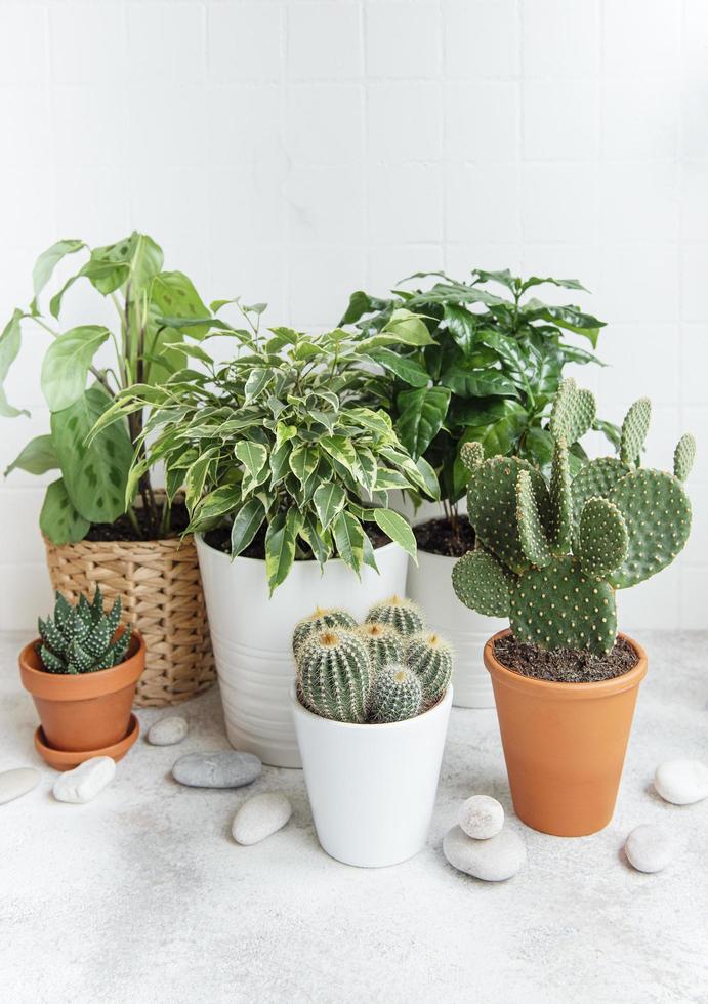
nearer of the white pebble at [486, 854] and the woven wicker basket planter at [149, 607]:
The white pebble.
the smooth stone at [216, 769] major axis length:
7 centimeters.
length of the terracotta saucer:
8 centimeters.
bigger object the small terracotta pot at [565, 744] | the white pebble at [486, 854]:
The small terracotta pot.
